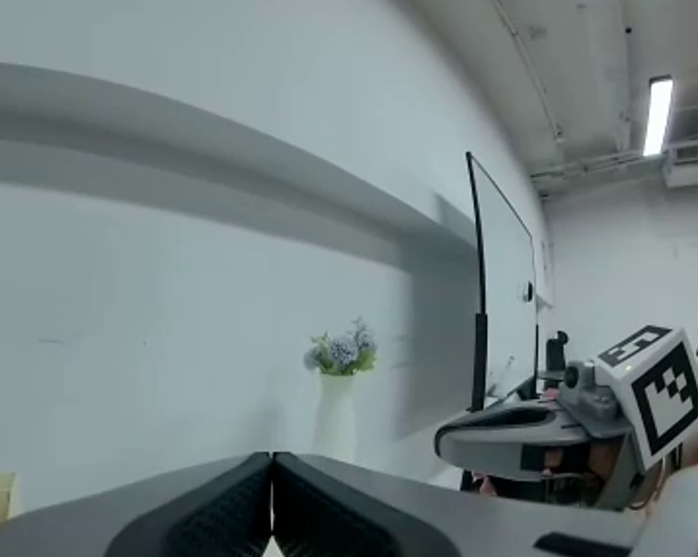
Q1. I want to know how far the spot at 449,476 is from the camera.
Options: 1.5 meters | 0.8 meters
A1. 1.5 meters

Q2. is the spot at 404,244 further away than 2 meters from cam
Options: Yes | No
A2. No

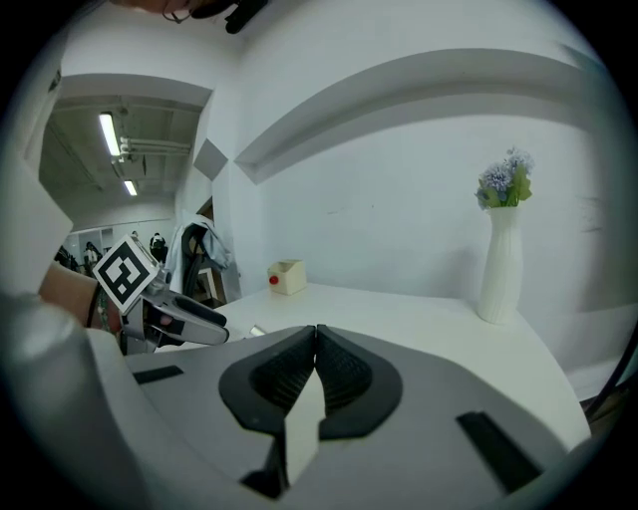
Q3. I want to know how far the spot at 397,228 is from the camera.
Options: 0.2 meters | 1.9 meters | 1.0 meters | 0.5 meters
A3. 0.5 meters

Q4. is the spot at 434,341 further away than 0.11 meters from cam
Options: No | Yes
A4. Yes

